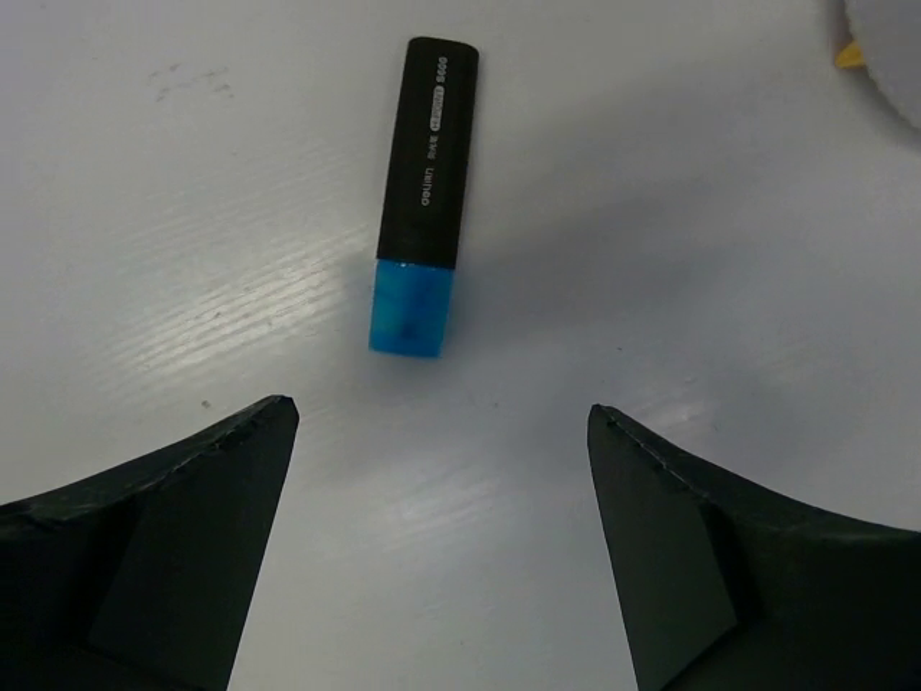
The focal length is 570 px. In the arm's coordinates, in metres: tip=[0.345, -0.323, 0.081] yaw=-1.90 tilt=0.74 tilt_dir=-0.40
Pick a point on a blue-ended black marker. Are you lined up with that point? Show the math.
Blue-ended black marker: pixel (426, 179)
Spot straight below the gripper: (435, 370)
Gap right in the image ~ -0.003 m
Gap up in the image ~ 0.067 m
Image right, in the arm's axes = (cos(yaw), sin(yaw)) = (cos(-1.90), sin(-1.90)) = (-0.323, -0.946)
Image up, in the arm's axes = (-sin(yaw), cos(yaw)) = (0.946, -0.323)
Move = gap right * image right + gap up * image up = -0.003 * (-0.323, -0.946) + 0.067 * (0.946, -0.323) = (0.064, -0.019) m
Goal = tip + move = (0.345, -0.323) + (0.064, -0.019) = (0.409, -0.342) m
Length of the move = sqrt(0.064**2 + (-0.019)**2) = 0.067 m
Lined up (within 0.02 m)? 0.067 >= 0.02, so no
